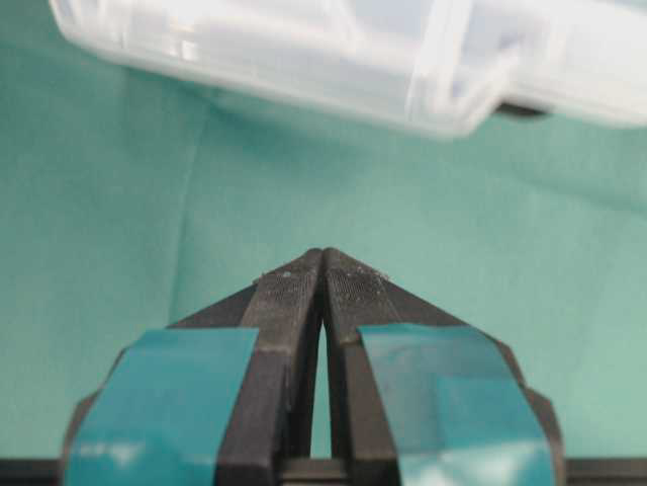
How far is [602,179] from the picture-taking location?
0.290 m

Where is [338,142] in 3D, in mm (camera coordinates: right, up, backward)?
(12, 44, -292)

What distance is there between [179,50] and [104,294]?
0.202 meters

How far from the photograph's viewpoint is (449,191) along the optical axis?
0.967 ft

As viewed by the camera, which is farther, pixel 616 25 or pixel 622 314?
pixel 622 314

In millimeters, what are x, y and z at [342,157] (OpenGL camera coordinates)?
(13, 37, -294)

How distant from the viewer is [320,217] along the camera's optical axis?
30.0 centimetres

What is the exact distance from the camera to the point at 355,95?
0.138 m

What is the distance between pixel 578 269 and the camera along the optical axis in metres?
0.300

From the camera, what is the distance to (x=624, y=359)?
1.013 ft

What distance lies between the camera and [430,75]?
13.2cm

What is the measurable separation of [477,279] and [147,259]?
158mm

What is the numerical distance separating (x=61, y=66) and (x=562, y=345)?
26.8 cm

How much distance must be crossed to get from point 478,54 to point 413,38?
13 mm

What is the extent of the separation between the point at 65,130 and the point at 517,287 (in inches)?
8.79

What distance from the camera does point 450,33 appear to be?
12.9 centimetres

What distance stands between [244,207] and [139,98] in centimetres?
6.8

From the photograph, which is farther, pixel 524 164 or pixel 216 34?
pixel 524 164

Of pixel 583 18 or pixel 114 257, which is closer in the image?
pixel 583 18

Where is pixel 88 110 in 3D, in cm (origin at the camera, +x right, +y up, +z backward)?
(-10.3, 5.9, -29.4)

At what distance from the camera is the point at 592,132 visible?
28.5 centimetres
